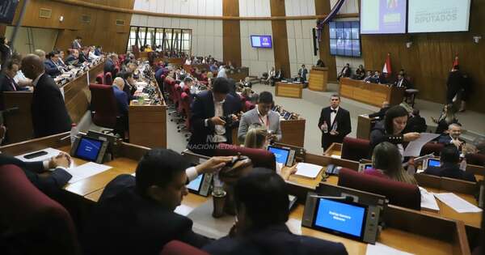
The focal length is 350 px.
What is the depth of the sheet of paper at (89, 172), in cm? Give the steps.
Edge pixels: (68, 182), (111, 167)
Actual size ≈ 35.8 cm
Apparent size = √((111 − 68)² + (182 − 167)²) = 46 px
Distance = focal length × actual size / apparent size = 350 × 35.8 / 46 = 272.4 cm
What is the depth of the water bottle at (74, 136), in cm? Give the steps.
Edge pixels: (78, 125), (70, 145)
Actual size ≈ 19.8 cm
Apparent size = √((78 − 70)² + (145 − 125)²) = 22 px
Distance = focal length × actual size / apparent size = 350 × 19.8 / 22 = 315.0 cm
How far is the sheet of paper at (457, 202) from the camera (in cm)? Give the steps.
Edge pixels: (433, 193), (481, 211)
Actual size ≈ 39.5 cm
Apparent size = √((481 − 433)² + (211 − 193)²) = 51 px
Distance = focal length × actual size / apparent size = 350 × 39.5 / 51 = 271.1 cm
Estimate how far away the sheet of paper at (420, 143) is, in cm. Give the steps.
Edge pixels: (403, 156), (439, 134)
Actual size ≈ 38.5 cm
Apparent size = √((439 − 403)² + (156 − 134)²) = 42 px
Distance = focal length × actual size / apparent size = 350 × 38.5 / 42 = 320.8 cm
